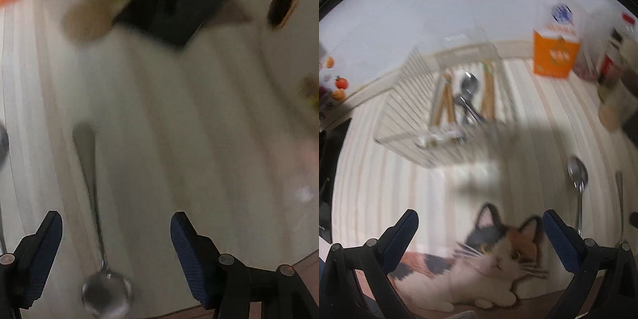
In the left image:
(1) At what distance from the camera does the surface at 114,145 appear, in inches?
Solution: Maybe 6.5 inches.
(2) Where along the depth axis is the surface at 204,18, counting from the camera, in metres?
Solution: About 0.180 metres.
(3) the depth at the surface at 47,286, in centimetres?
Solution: I'd estimate 14.6 centimetres.
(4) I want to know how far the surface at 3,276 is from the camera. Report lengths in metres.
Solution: About 0.053 metres from the camera.
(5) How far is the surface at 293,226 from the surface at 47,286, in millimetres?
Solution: They're about 212 millimetres apart.
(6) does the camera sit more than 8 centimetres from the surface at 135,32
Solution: Yes.
